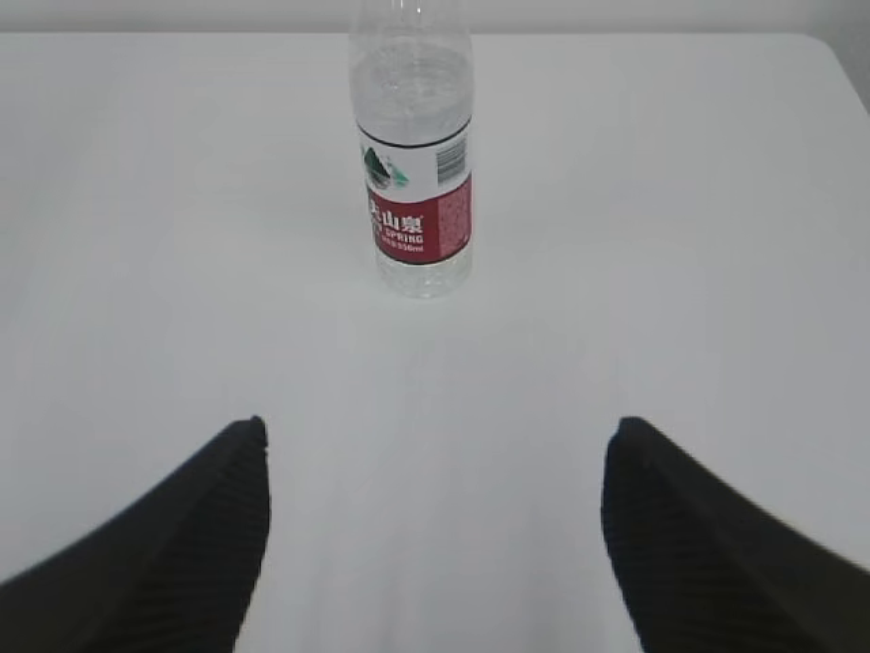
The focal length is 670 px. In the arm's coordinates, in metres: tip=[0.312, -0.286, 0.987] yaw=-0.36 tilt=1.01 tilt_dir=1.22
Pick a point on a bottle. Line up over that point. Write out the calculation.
Bottle: at (413, 150)
Where the gripper would land: (432, 624)
Offset right in the image ≈ -0.007 m
Offset up in the image ≈ 0.205 m
Image right, in the arm's axes = (cos(yaw), sin(yaw)) = (cos(-0.36), sin(-0.36)) = (0.936, -0.352)
Image up, in the arm's axes = (-sin(yaw), cos(yaw)) = (0.352, 0.936)
Move = offset right × image right + offset up × image up = -0.007 × (0.936, -0.352) + 0.205 × (0.352, 0.936) = (0.066, 0.194) m
New position = tip + move = (0.312, -0.286) + (0.066, 0.194) = (0.378, -0.092) m
Distance to move = √(0.066² + 0.194²) = 0.205 m
Lined up before moving (within 0.02 m)? 0.205 ≥ 0.02, so no
